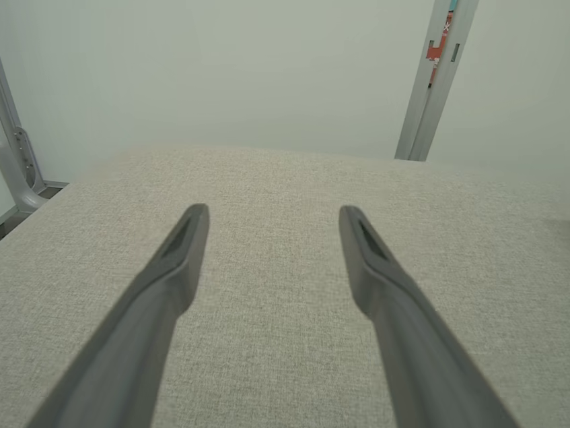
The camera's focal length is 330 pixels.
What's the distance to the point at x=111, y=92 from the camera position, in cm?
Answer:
approx. 76.2 centimetres
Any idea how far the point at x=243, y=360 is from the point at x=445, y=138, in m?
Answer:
approx. 0.730 metres
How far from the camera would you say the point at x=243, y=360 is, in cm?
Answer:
approx. 21.3 centimetres
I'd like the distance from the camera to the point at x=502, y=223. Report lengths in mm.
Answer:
approx. 347 millimetres
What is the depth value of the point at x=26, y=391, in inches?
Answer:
approx. 7.4 inches
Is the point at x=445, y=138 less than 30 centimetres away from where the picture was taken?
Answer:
nope
